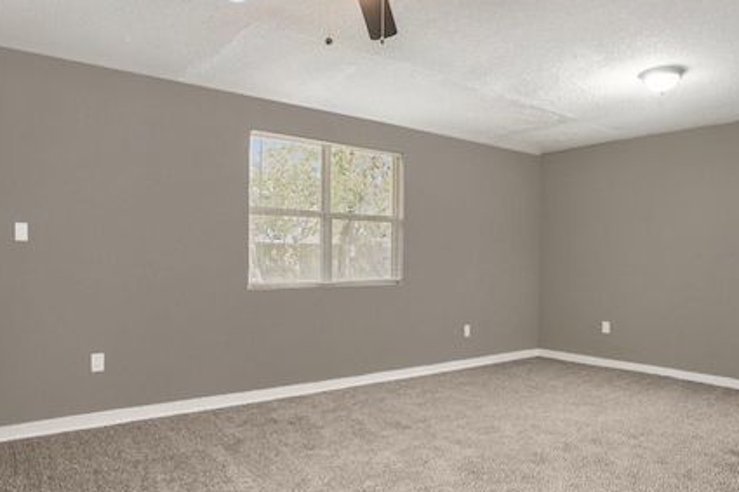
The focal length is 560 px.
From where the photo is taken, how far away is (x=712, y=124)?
16.8ft

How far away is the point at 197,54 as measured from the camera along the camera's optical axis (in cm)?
360

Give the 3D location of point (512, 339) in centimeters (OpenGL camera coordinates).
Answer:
(162, -107, -622)

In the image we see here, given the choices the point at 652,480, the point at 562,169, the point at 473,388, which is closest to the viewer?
the point at 652,480

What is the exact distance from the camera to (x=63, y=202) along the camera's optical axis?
11.9 ft

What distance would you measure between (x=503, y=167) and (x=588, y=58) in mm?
2692

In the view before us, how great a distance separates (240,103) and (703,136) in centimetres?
419

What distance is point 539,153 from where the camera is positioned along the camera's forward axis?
6.56 meters

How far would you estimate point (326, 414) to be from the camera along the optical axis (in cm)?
394

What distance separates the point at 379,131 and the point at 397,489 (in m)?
3.42

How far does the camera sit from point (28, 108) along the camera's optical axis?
11.6 feet

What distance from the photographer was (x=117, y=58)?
12.0ft

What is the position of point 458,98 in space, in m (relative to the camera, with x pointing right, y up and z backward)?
(0.71, 1.16, -4.46)

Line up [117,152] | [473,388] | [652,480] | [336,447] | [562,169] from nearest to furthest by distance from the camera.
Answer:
[652,480]
[336,447]
[117,152]
[473,388]
[562,169]

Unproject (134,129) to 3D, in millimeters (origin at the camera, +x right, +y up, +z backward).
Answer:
(-1602, 791, -3898)

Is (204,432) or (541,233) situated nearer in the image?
(204,432)

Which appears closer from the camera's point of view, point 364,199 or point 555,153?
point 364,199

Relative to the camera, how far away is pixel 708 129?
17.0 ft

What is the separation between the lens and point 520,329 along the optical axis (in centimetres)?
631

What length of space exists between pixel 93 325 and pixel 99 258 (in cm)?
45

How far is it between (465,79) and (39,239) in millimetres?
3005

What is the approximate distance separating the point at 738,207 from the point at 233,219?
438 centimetres

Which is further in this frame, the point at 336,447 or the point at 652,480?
the point at 336,447
